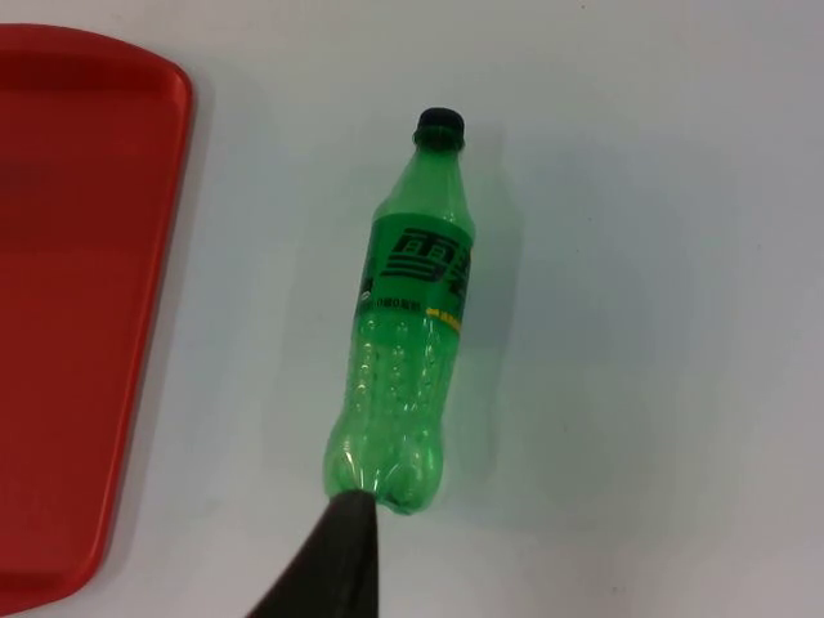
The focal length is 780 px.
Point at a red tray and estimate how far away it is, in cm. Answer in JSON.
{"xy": [95, 110], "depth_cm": 54.6}
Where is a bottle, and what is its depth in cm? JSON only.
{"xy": [384, 451], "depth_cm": 39.6}
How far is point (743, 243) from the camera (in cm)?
48.0
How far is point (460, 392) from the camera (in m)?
0.459
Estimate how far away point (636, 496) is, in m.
0.430
